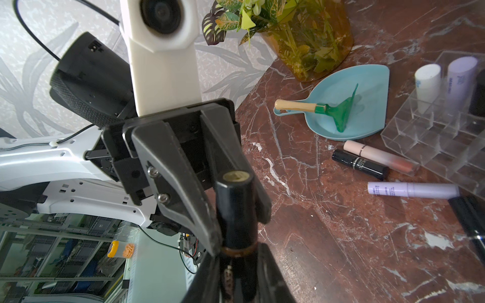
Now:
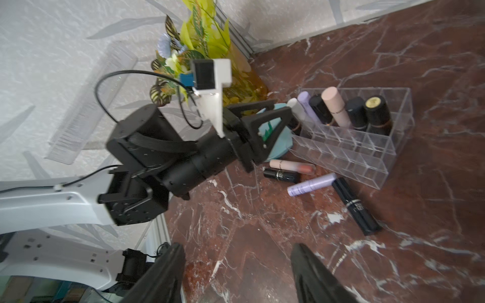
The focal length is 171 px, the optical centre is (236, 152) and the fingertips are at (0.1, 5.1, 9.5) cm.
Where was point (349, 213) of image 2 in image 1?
[468, 245]
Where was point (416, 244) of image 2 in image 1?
out of view
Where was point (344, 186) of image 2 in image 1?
[476, 212]
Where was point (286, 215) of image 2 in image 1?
[355, 212]
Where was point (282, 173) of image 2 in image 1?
[363, 162]
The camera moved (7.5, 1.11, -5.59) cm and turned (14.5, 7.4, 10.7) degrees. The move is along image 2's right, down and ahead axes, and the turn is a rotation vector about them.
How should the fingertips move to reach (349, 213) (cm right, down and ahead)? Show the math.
Same point in image 1: (468, 245)
Lens distortion: small
Without the rotation = (468, 245) rotated by (-14.5, -7.4, -10.7) degrees = (455, 243)
Shift in x = 455 - 349 = 106 px
Pixels from centre = 455 - 236 = 219 px
Depth = (focal length × move right - pixels from centre × move ahead) / shift = (171 × 7.5 - 219 × (-5.59)) / 106 = (1282.5 - (-1224.21)) / 106 = 2506.71 / 106 = 23.6 cm
Right of the camera ≈ 15.6 cm
Down from the camera ≈ 7.8 cm
Offset = (right, down, depth) - fingertips = (15.6, 7.8, 23.6) - (0.1, 5.1, 9.5) = (15.5, 2.7, 14.1) cm
Between the fingers? no
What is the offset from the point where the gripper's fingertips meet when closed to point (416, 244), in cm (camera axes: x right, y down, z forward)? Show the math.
Same point in image 1: out of view, so can't triangulate
Estimated depth ≈ 18.7 cm
Right of the camera ≈ 19.8 cm
Down from the camera ≈ 9.4 cm
Offset = (right, down, depth) - fingertips = (19.8, 9.4, 18.7) - (0.1, 5.1, 9.5) = (19.7, 4.3, 9.2) cm
Between the fingers? no
